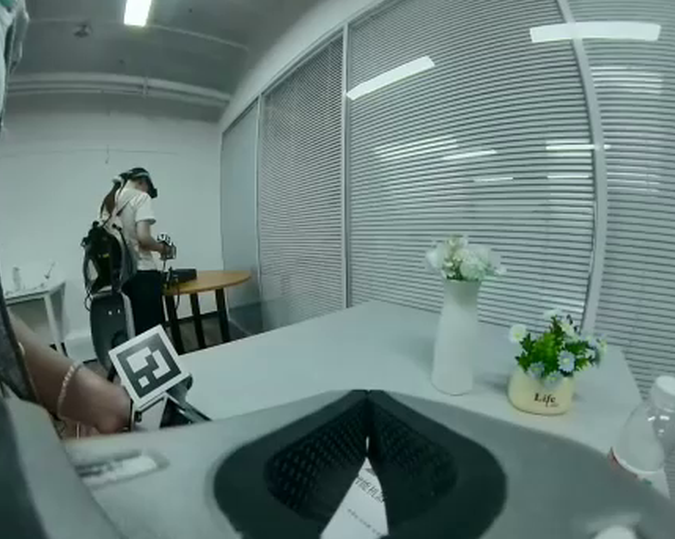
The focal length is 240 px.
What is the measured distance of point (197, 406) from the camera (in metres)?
0.41

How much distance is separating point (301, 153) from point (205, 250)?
2.00m

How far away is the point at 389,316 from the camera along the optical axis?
0.94m

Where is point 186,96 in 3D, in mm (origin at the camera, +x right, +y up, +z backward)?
(-1863, 2046, -2282)

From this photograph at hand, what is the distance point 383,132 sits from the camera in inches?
41.32

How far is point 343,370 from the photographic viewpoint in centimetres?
55.1

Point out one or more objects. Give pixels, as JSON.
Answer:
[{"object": "distant person", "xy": [147, 296]}]

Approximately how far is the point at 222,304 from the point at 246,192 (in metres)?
1.09

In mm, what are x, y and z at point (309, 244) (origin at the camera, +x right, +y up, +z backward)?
(-187, 165, -1556)

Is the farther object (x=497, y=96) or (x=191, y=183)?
(x=191, y=183)

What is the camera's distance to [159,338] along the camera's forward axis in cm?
22.8

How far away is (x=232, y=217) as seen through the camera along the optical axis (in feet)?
8.44

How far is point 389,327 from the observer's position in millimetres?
811

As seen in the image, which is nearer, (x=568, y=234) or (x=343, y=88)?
(x=568, y=234)

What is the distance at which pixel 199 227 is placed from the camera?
109.46 inches

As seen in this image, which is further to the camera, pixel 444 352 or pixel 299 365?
pixel 299 365

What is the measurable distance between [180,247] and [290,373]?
111.77 inches

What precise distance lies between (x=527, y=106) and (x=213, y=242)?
322.4cm
